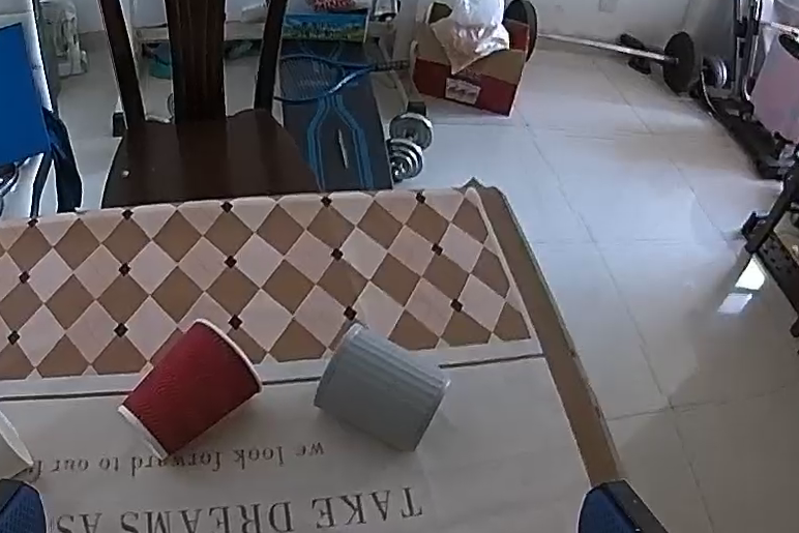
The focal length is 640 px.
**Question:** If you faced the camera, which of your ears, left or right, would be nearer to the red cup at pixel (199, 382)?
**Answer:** Right

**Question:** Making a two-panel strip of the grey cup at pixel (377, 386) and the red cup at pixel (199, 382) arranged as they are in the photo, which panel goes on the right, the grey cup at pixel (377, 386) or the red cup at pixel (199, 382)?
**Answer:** The grey cup

